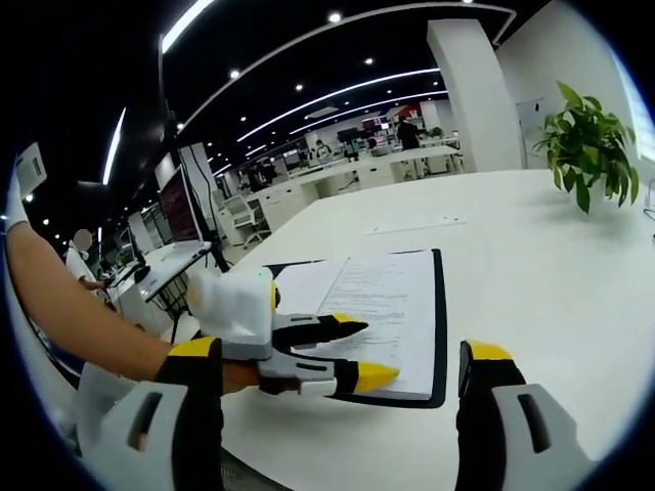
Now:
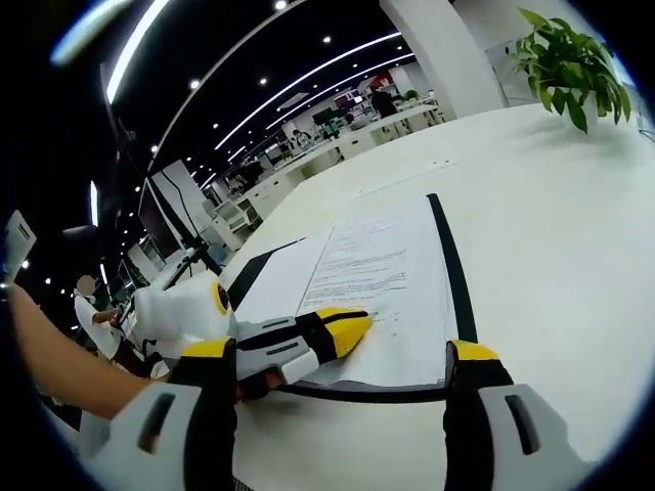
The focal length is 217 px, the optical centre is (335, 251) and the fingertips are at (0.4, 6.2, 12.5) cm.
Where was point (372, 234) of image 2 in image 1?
[380, 274]
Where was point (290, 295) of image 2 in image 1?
[303, 310]
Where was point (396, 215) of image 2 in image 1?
[403, 262]
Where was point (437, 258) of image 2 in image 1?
[430, 307]
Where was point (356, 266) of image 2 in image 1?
[364, 298]
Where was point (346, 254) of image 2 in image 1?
[357, 286]
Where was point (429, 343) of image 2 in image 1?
[418, 366]
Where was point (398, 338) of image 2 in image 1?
[395, 358]
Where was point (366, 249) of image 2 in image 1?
[375, 286]
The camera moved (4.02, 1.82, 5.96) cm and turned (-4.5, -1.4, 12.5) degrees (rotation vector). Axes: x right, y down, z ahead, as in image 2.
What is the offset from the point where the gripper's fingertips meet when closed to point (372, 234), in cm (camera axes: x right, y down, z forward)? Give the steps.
Same point in image 1: (380, 274)
Lens distortion: too large to triangulate
Depth by eye ≈ 32.1 cm
Right of the camera = (x - centre x) × depth / focal length = (372 - 335) × 32.1 / 217 = 5.5 cm
Down from the camera = (y - centre y) × depth / focal length = (234 - 251) × 32.1 / 217 = -2.5 cm
Offset = (right, down, depth) - fingertips = (5.5, -2.5, 32.1) - (0.4, 6.2, 12.5) = (5.1, -8.7, 19.6) cm
Would closing now pinch that exact spot? no
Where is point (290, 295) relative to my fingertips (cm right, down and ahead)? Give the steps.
Same point in image 1: (303, 310)
Lens distortion: small
Corrected for the turn = (303, 310) rotated by (4.5, 1.4, -12.5) degrees = (320, 297)
Parallax in x = 320 - 290 = 30 px
Pixels from centre = 320 - 335 = -15 px
Depth = (focal length × move right - pixels from centre × move ahead) / parallax = (217 × 4.02 - (-15) × 5.96) / 30 = (872.34 - (-89.4)) / 30 = 961.74 / 30 = 32.1 cm
Right of the camera ≈ -7.0 cm
Down from the camera ≈ 6.7 cm
Offset = (right, down, depth) - fingertips = (-7.0, 6.7, 32.1) - (0.4, 6.2, 12.5) = (-7.4, 0.5, 19.6) cm
Would closing now pinch that exact spot? no
